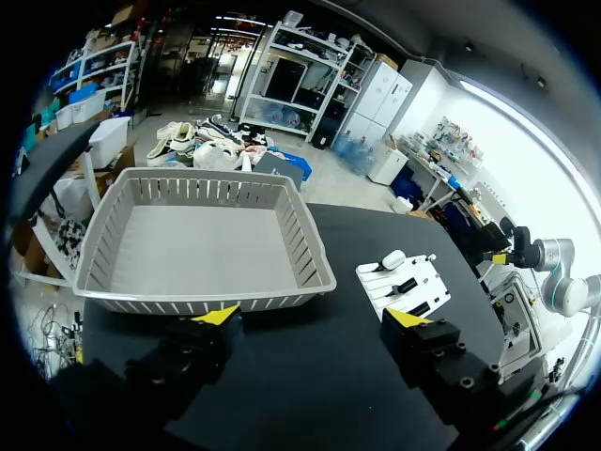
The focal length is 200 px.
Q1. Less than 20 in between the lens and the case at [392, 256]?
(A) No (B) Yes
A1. B

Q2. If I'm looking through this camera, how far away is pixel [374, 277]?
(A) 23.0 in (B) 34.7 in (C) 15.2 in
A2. C

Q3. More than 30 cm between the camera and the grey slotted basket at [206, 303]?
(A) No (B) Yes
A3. A

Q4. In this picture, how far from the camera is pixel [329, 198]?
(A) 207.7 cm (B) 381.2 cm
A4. A

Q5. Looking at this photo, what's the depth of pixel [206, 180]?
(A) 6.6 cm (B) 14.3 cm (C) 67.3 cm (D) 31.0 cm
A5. D

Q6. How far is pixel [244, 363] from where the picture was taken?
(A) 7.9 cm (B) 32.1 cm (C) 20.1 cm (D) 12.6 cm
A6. C

